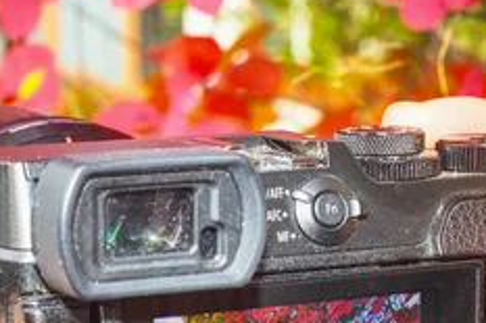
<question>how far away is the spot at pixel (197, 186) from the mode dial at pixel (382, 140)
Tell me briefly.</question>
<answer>Straight line: 53 millimeters.</answer>
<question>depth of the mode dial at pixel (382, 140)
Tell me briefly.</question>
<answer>485 millimeters from the camera.</answer>
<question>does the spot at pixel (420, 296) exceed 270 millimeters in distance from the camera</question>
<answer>Yep</answer>
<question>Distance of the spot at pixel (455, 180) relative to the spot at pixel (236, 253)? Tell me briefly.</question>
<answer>Close to 60 millimeters.</answer>
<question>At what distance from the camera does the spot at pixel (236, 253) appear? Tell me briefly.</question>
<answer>Somewhere near 452 millimeters.</answer>
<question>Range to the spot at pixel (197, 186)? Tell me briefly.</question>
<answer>Depth: 453 millimeters.</answer>
